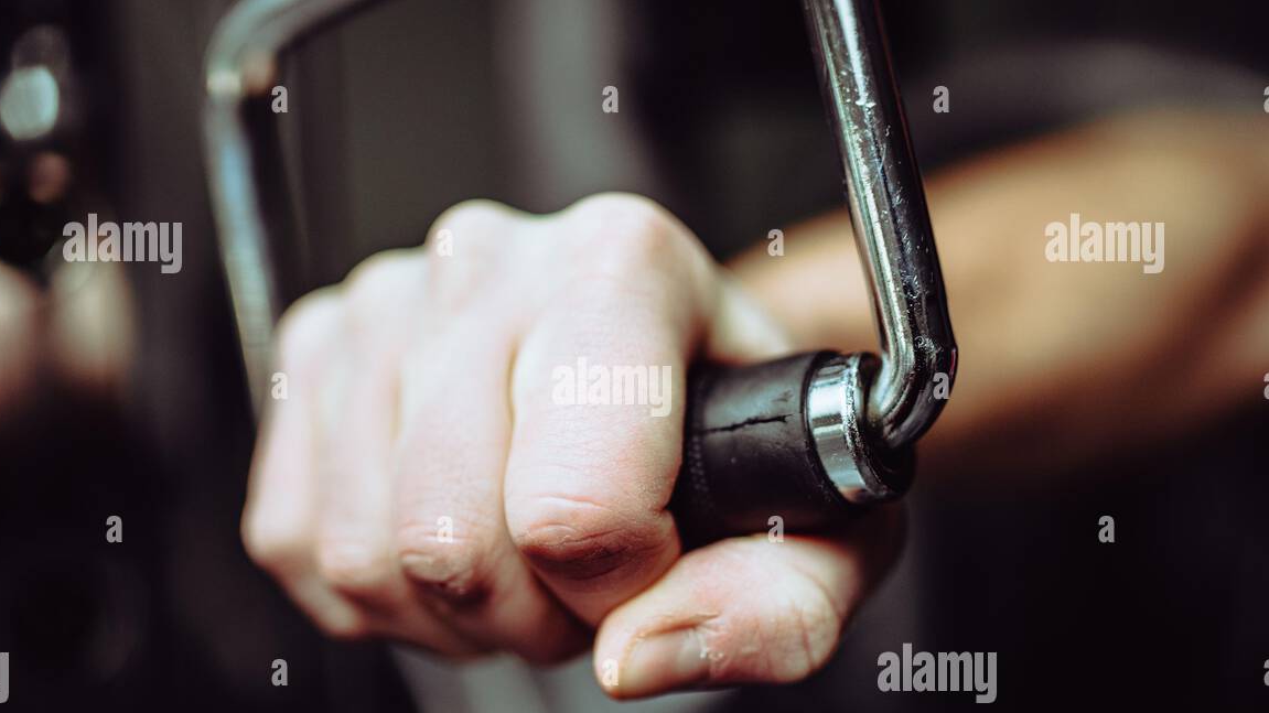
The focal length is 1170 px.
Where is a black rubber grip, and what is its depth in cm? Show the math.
Position in the image: (753, 454)
Endpoints: (750, 532), (754, 365)
Size in pixels = sqrt((754 - 750)^2 + (532 - 365)^2) = 167 px
True size ≈ 2.7 cm
Depth = focal length * true size / size in pixels = 1170 * 2.7 / 167 = 18.9 cm
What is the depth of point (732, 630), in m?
0.20
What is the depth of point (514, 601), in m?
0.22
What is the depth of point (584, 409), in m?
0.19
